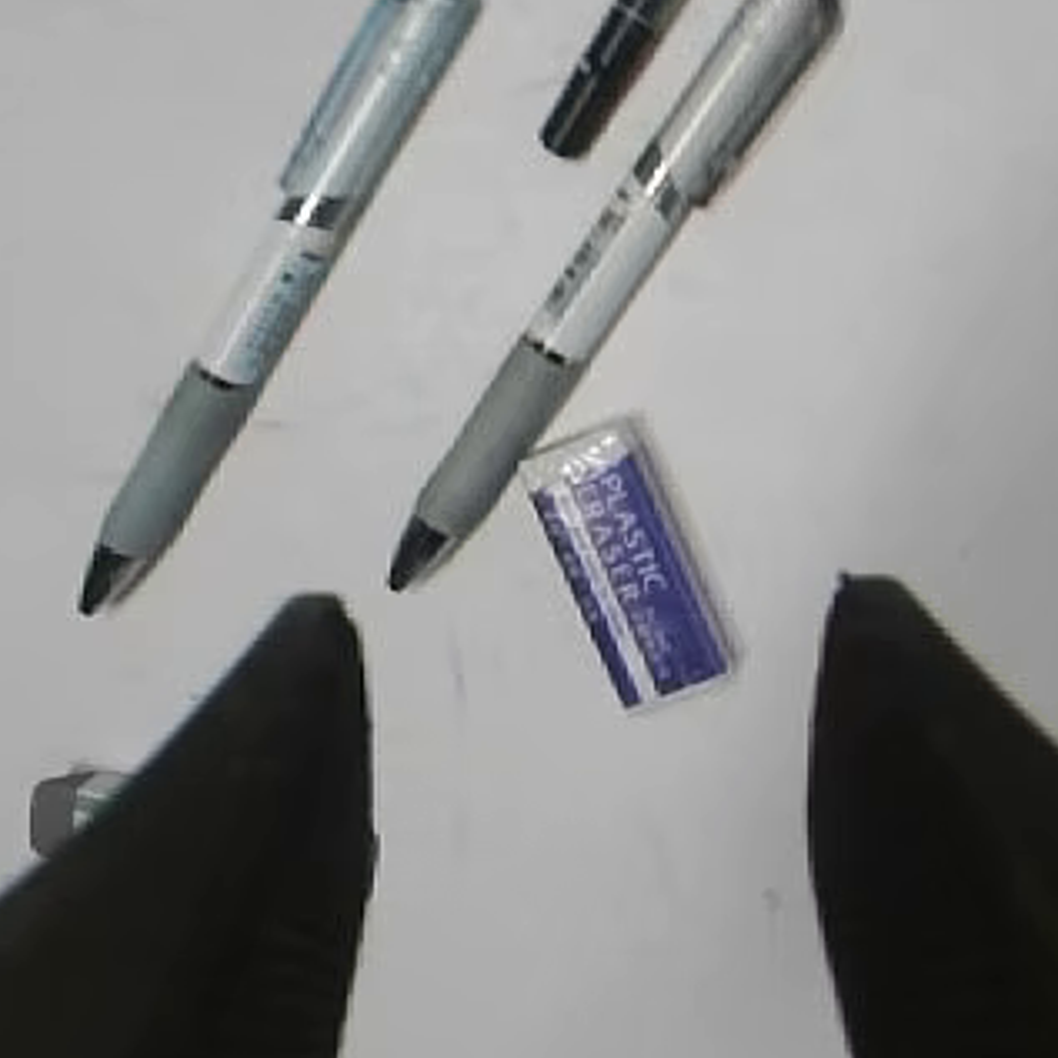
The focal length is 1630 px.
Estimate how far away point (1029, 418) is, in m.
0.268
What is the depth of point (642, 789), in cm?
29.0
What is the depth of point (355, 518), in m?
0.291
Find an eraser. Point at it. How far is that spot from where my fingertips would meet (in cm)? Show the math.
Where the fingertips would meet: at (592, 717), depth ~ 12.1 cm
Eraser: at (595, 492), depth ~ 27.7 cm
Ahead = object depth - fingertip depth = 27.7 - 12.1 = 15.6 cm
Right of the fingertips ~ -0.1 cm
Down from the fingertips ~ -0.5 cm
Distance = sqrt(ahead**2 + right**2 + down**2) = sqrt(15.6**2 + (-0.1)**2 + (-0.5)**2) = 15.6 cm
